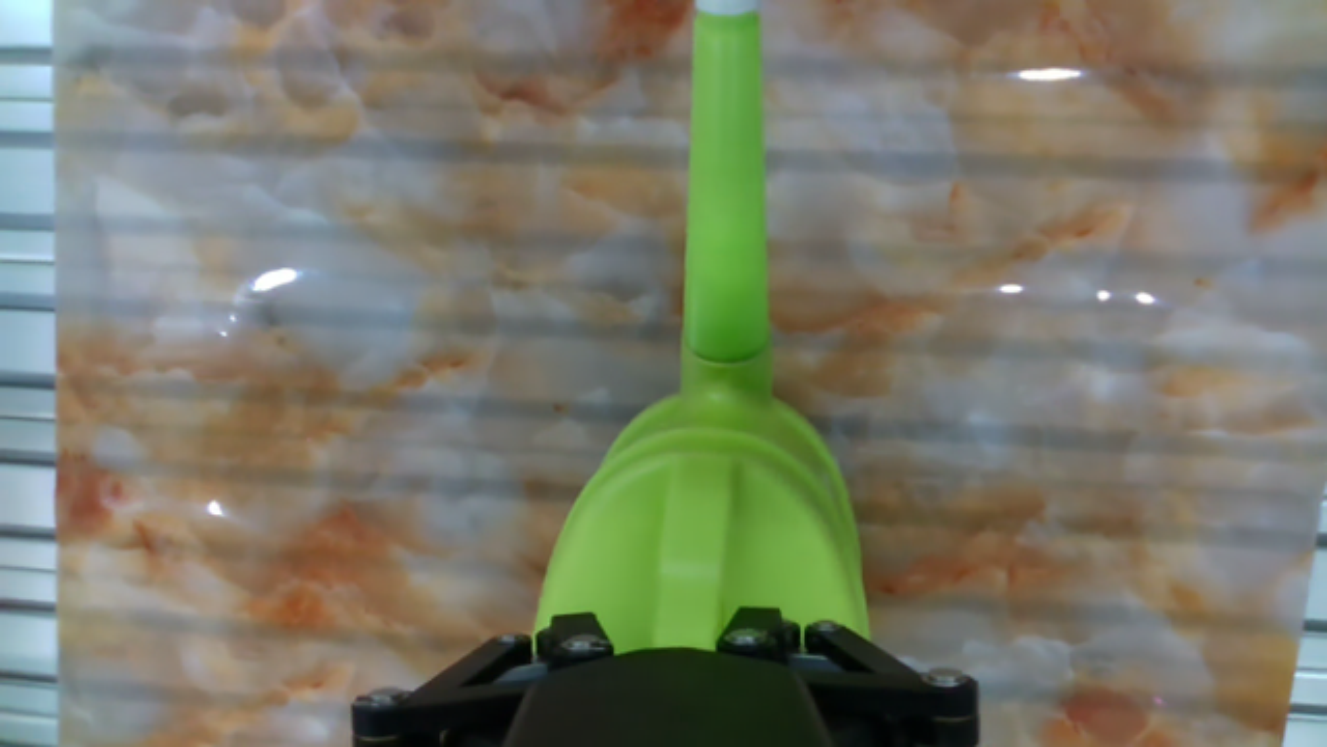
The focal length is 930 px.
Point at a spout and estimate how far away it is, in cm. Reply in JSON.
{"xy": [724, 208], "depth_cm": 32.7}
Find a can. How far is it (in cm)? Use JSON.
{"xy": [703, 517], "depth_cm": 28.1}
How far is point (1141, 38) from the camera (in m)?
0.400
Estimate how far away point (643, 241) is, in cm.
43.4
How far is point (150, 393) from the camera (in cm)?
47.1
